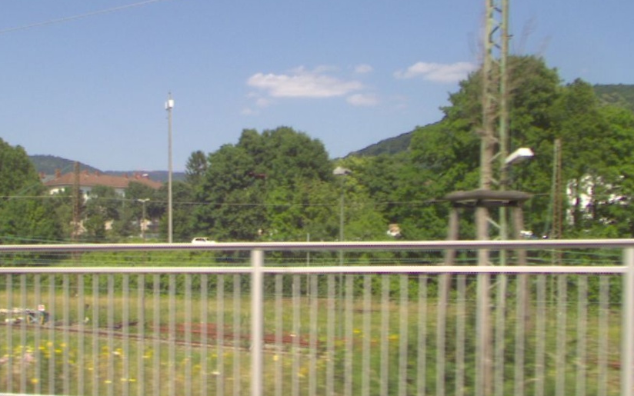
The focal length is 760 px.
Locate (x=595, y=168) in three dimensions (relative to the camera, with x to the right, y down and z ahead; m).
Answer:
(26.16, -2.54, 78.46)

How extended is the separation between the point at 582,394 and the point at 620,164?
262 ft

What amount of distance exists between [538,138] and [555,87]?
613 centimetres

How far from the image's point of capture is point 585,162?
7878cm

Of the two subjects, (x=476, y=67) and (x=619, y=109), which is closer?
(x=476, y=67)

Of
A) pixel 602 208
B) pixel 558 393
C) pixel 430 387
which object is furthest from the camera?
pixel 602 208

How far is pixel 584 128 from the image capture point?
79.8 meters

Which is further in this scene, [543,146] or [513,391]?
[543,146]

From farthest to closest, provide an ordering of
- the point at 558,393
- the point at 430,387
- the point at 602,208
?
the point at 602,208, the point at 430,387, the point at 558,393

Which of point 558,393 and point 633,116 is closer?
point 558,393

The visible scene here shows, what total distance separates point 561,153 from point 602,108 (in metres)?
15.9

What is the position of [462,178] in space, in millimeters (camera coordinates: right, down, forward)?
(14674, -1796, 82524)

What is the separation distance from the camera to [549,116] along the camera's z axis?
85183mm

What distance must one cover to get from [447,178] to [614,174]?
1531 cm

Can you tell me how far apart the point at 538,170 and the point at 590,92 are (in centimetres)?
872

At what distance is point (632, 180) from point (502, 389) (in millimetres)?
80913

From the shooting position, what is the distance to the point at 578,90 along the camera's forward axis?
3287 inches

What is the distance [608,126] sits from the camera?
80.7 metres

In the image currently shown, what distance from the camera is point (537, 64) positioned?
23.8 feet

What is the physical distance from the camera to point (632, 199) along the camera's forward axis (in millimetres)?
80997

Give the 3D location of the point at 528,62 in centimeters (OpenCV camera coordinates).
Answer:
(193, -121, 765)

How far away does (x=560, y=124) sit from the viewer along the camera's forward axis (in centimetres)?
8273

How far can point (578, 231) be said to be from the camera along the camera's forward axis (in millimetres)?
80562
